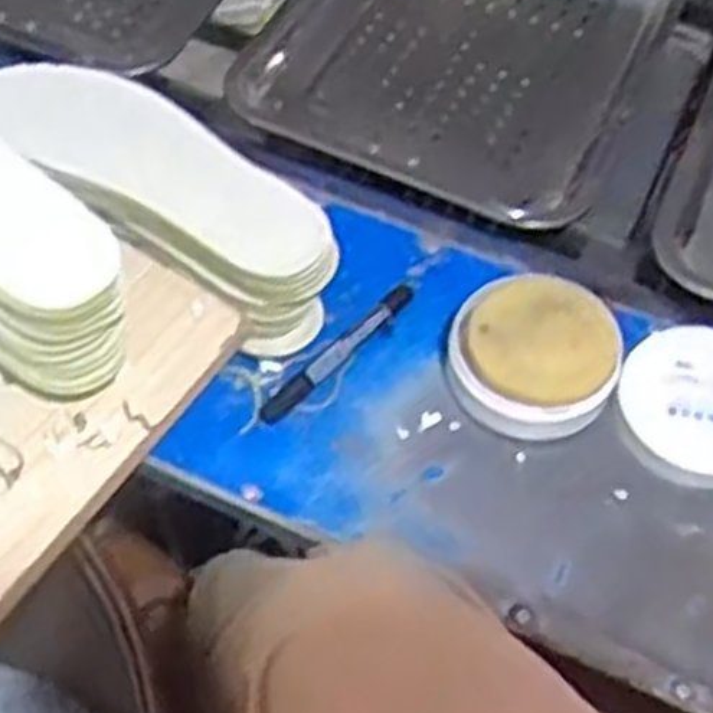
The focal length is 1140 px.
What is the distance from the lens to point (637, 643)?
0.650 metres

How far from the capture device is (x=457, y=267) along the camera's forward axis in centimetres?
79.6

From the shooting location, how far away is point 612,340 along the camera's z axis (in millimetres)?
728

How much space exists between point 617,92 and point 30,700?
71.1 centimetres

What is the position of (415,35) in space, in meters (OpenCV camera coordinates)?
(0.045, -0.250, 0.899)

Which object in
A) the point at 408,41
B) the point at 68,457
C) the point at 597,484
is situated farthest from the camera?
the point at 408,41

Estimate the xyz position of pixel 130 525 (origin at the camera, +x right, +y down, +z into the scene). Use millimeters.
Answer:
(-224, 167, 1118)

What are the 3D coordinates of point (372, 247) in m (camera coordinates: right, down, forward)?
(0.011, -0.077, 0.805)

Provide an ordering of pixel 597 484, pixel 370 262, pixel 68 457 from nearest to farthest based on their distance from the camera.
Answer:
pixel 68 457 → pixel 597 484 → pixel 370 262

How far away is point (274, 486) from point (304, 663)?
136 millimetres

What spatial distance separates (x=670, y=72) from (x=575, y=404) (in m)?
0.377

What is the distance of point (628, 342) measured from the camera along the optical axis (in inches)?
29.10

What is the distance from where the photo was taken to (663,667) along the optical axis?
63.5cm

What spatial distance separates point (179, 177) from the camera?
0.733 m

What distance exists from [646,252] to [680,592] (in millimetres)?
244

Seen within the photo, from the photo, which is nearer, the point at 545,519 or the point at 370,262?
the point at 545,519

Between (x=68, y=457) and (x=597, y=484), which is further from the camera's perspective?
(x=597, y=484)

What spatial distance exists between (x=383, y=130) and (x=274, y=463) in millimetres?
263

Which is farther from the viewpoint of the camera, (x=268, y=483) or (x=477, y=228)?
(x=477, y=228)

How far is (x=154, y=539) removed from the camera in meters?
1.123

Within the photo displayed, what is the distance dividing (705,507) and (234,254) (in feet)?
1.081

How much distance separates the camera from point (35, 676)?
1.014 meters

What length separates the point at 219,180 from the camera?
0.724m
